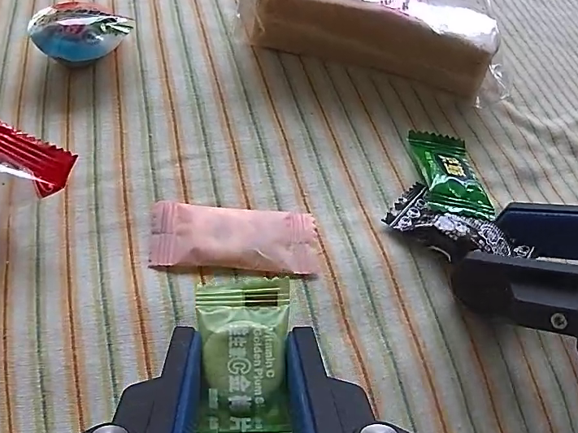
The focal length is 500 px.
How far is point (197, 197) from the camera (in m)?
0.156
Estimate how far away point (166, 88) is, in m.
0.181
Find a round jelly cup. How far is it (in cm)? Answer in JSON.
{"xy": [76, 41], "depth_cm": 16.7}
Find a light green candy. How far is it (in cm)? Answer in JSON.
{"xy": [240, 373], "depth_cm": 10.7}
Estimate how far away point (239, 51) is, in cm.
19.8
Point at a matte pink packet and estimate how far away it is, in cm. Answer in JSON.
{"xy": [233, 238], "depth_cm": 14.5}
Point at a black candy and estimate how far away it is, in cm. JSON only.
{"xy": [439, 225], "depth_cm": 14.9}
